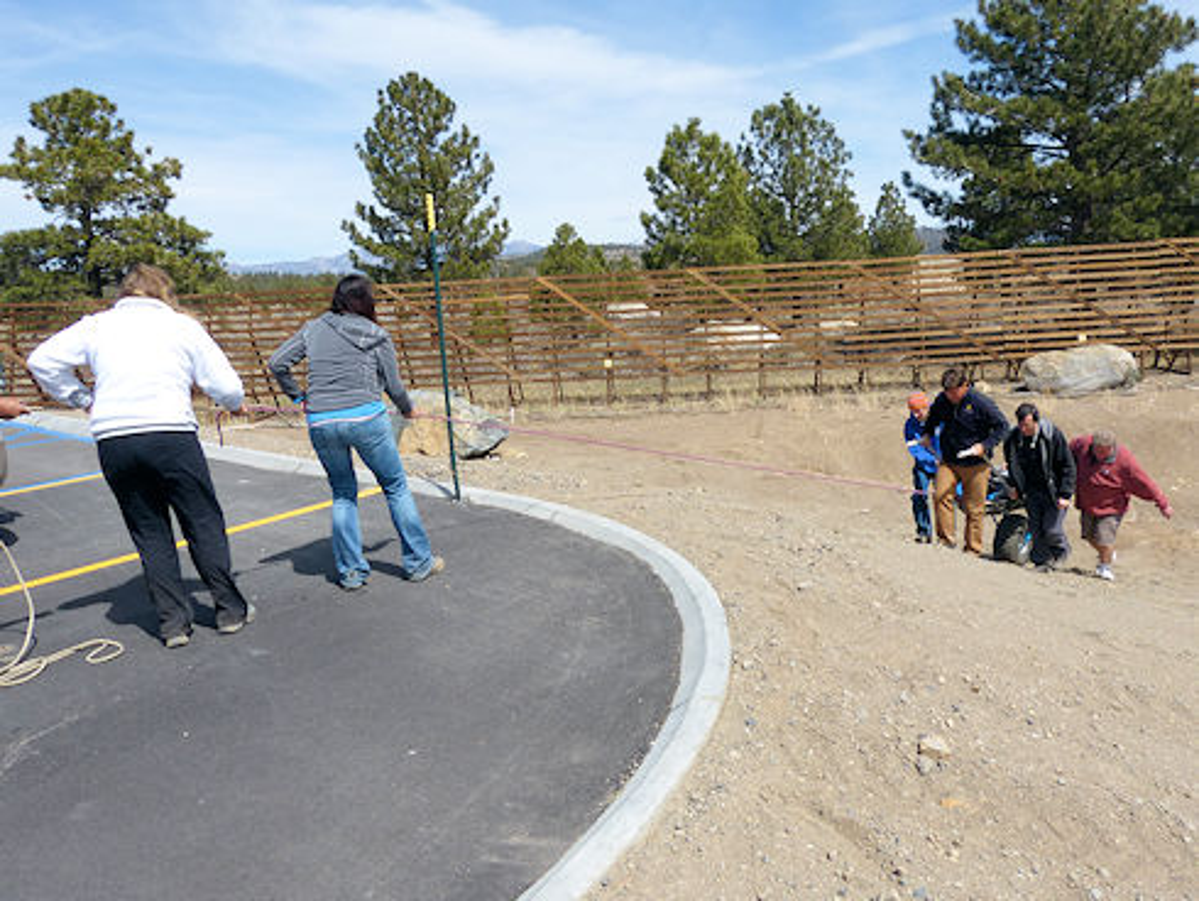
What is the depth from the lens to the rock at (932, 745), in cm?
310.2
